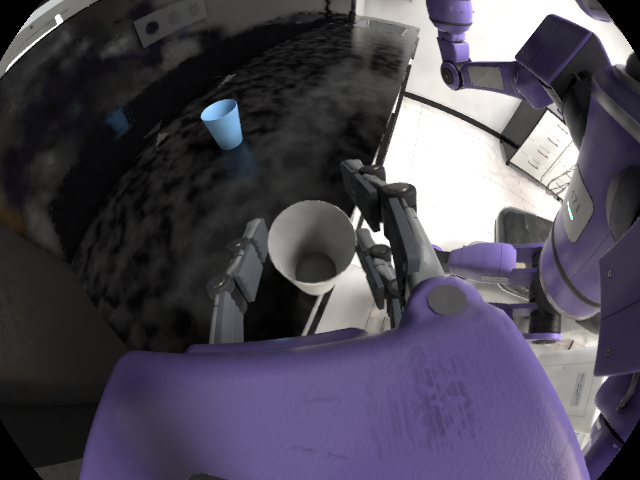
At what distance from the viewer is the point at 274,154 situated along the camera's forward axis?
0.36m

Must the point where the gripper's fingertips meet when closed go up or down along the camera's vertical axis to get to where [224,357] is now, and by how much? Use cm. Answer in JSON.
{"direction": "down", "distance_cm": 2.6}

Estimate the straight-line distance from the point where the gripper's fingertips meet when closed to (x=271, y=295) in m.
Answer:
0.15

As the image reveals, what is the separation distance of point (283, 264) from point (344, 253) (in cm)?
5.4

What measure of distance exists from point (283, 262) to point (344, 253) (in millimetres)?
54

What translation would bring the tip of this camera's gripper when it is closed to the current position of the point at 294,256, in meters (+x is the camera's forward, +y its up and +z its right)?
(0.074, -0.022, -0.017)

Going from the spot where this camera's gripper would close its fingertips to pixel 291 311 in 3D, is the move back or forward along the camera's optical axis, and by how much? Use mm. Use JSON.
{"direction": "forward", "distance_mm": 108}

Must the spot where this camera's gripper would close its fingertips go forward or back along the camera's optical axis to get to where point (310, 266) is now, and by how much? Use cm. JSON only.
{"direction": "forward", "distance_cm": 8.4}

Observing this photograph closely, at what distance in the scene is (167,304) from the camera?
0.25 metres

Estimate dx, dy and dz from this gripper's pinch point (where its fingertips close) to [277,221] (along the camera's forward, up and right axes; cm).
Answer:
(2.2, 0.9, -2.5)

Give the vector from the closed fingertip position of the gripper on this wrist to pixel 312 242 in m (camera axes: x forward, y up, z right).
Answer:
(0.076, -0.008, 0.001)

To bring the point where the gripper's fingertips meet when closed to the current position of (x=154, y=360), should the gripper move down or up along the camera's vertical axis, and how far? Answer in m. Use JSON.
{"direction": "down", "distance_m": 0.030}

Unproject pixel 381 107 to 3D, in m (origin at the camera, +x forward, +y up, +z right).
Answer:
(0.428, 0.302, 0.140)

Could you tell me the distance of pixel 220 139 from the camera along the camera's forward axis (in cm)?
34.3

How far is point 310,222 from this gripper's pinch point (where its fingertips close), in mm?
50

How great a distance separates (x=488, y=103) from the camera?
1503 millimetres

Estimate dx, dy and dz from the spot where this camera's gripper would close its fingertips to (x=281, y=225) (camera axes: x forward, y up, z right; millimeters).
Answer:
(29, 6, -23)

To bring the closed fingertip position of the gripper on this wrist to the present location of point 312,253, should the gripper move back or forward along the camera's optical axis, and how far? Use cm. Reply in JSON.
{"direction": "forward", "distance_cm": 9.1}

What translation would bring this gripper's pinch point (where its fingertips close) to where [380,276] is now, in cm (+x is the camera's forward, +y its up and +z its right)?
(-2.4, -2.6, 4.3)

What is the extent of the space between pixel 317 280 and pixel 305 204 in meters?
0.09
